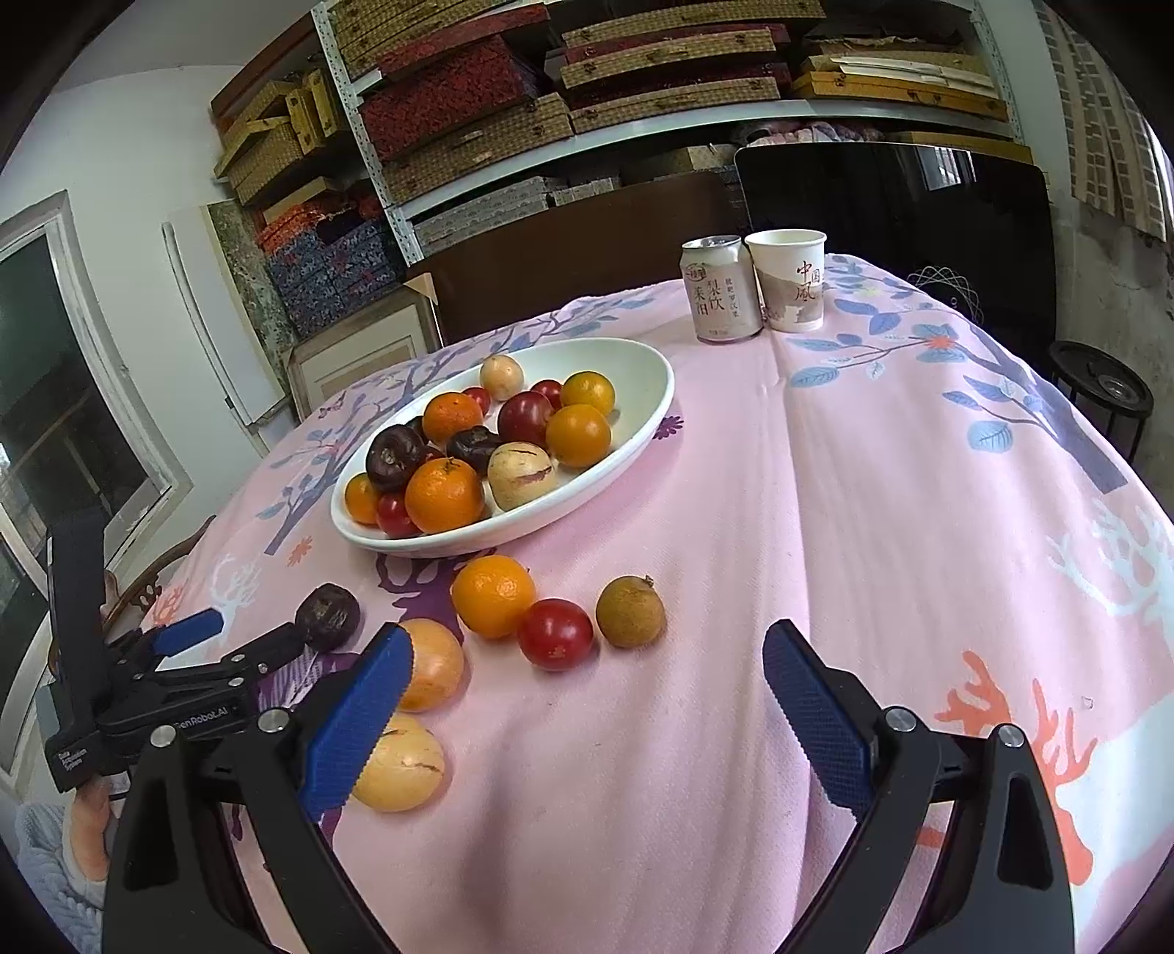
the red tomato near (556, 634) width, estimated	29 millimetres
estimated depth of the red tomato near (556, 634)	166 millimetres
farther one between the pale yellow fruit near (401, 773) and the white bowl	the white bowl
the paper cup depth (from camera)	300 millimetres
